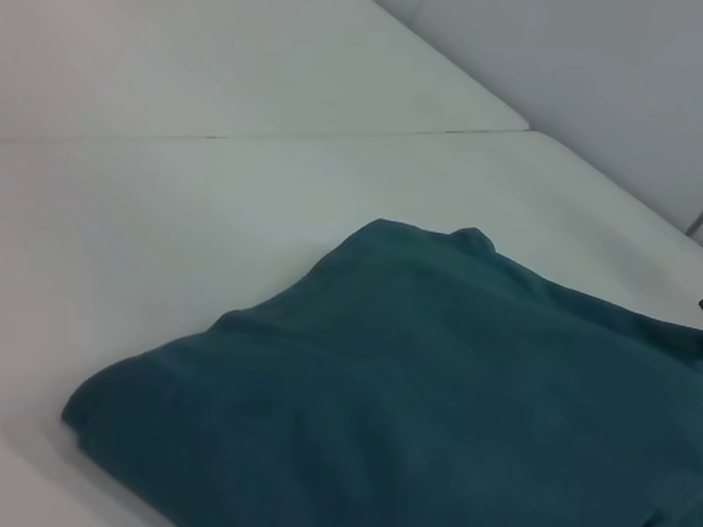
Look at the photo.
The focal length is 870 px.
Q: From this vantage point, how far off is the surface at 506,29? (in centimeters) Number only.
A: 90.5
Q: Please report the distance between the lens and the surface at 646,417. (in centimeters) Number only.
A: 46.5
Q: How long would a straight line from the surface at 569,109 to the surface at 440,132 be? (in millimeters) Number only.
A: 205
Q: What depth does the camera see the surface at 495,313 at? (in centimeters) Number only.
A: 48.6
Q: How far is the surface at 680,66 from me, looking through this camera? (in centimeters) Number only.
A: 80.4
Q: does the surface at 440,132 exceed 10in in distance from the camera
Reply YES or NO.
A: YES
